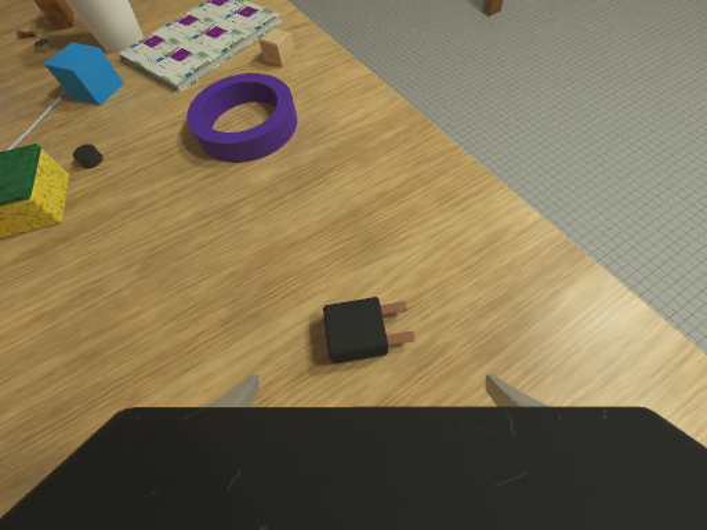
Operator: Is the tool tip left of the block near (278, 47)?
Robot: no
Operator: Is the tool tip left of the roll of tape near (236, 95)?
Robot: no
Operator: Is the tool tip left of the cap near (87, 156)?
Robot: no
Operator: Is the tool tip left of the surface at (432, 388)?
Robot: yes
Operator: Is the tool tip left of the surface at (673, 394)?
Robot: yes
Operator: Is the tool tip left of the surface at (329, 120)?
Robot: no
